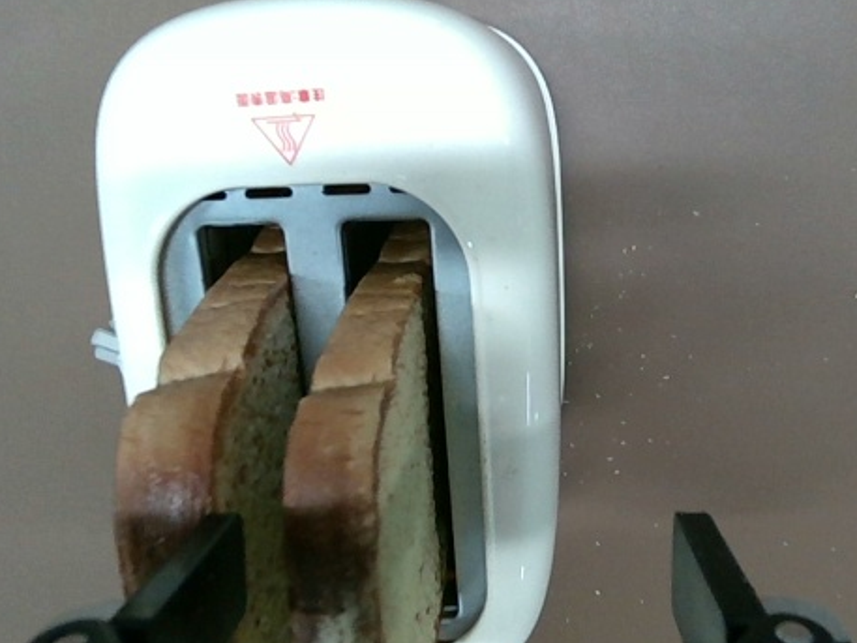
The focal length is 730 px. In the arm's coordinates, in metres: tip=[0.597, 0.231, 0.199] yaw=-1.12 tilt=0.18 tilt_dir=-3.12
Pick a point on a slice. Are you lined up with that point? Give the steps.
Slice: at (360, 535)
Going straight down, the gripper lands at: (482, 429)
Error right in the picture: about -0.018 m
Error up in the picture: about 0.009 m, after correcting for the viewing angle (in raw pixels, the point is below the landing spot)
Picture right, in the arm's axes = (cos(yaw), sin(yaw)) = (cos(-1.12), sin(-1.12)) = (0.436, -0.900)
Picture up, in the arm's axes = (-sin(yaw), cos(yaw)) = (0.900, 0.436)
Move = error right * picture right + error up * picture up = -0.018 * (0.436, -0.900) + 0.009 * (0.900, 0.436) = (0.000, 0.020) m
Target = tip + move = (0.597, 0.231) + (0.000, 0.020) = (0.597, 0.251) m
Distance to move = sqrt(0.000^2 + 0.020^2) = 0.02000 m
Lined up (within 0.02 m)? 0.02000 >= 0.02, so no
